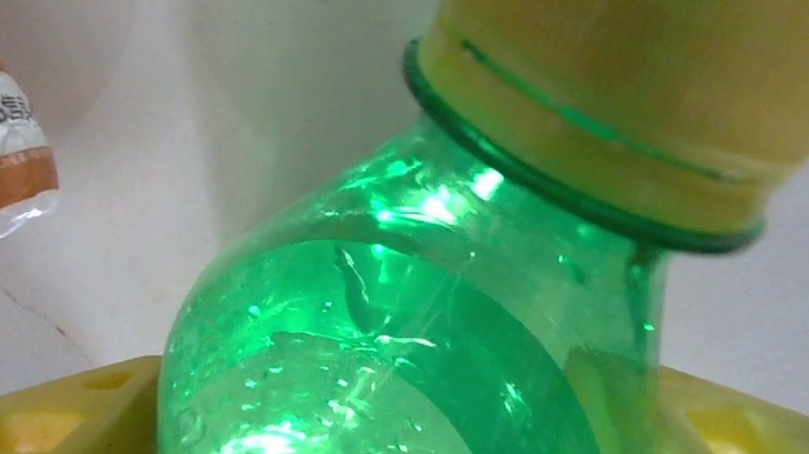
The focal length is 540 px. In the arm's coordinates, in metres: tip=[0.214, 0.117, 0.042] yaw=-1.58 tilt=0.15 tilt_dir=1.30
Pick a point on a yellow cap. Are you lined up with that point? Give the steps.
Yellow cap: at (620, 32)
Going straight down, the gripper lands at: (372, 381)
Error right in the picture ≈ 0.037 m
Error up in the picture ≈ 0.056 m
Picture right, in the arm's axes = (cos(yaw), sin(yaw)) = (cos(-1.58), sin(-1.58)) = (-0.009, -1.000)
Picture up, in the arm's axes = (-sin(yaw), cos(yaw)) = (1.000, -0.009)
Move = error right × picture right + error up × picture up = 0.037 × (-0.009, -1.000) + 0.056 × (1.000, -0.009) = (0.056, -0.038) m
New position = tip + move = (0.214, 0.117) + (0.056, -0.038) = (0.270, 0.079) m
Distance to move = √(0.056² + (-0.038)²) = 0.068 m
Lined up (within 0.02 m)? 0.068 ≥ 0.02, so no
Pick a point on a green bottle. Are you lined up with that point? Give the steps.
Green bottle: at (583, 15)
Going straight down, the gripper lands at: (372, 381)
Error right in the picture ≈ 0.031 m
Error up in the picture ≈ 0.058 m
Picture right, in the arm's axes = (cos(yaw), sin(yaw)) = (cos(-1.58), sin(-1.58)) = (-0.009, -1.000)
Picture up, in the arm's axes = (-sin(yaw), cos(yaw)) = (1.000, -0.009)
Move = error right × picture right + error up × picture up = 0.031 × (-0.009, -1.000) + 0.058 × (1.000, -0.009) = (0.058, -0.032) m
New position = tip + move = (0.214, 0.117) + (0.058, -0.032) = (0.272, 0.085) m
Distance to move = √(0.058² + (-0.032)²) = 0.066 m
Lined up (within 0.02 m)? 0.066 ≥ 0.02, so no
